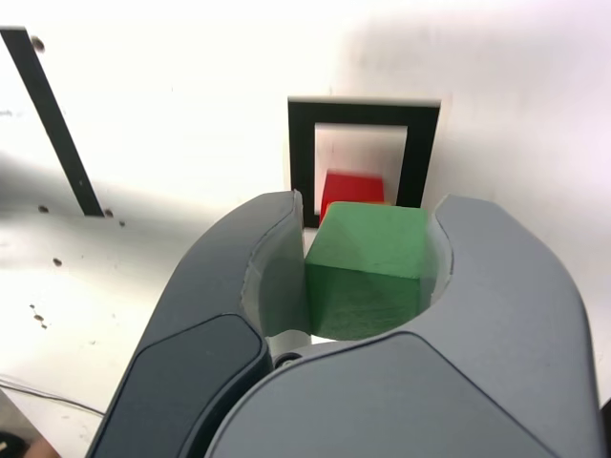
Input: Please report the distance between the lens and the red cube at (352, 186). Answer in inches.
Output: It's 10.0 inches away.
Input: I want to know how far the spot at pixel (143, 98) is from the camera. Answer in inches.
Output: Maybe 10.1 inches.
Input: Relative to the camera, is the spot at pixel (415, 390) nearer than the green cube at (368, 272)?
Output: yes
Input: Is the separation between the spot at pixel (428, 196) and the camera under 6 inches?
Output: no
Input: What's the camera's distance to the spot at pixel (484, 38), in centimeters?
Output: The depth is 20.7 centimeters.
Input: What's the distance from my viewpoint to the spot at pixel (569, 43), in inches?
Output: Depth: 8.0 inches.
